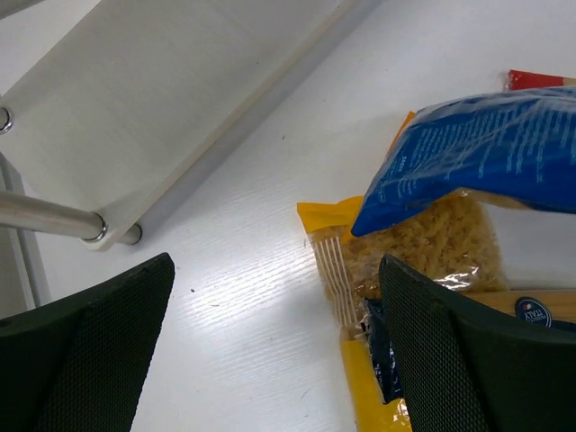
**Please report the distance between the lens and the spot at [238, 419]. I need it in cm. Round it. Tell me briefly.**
The depth is 36 centimeters.

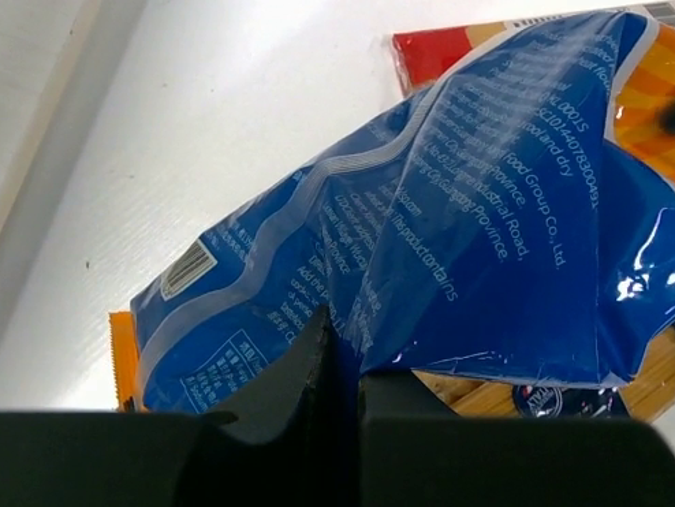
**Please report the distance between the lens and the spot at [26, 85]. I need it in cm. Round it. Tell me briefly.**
The depth is 29 centimeters.

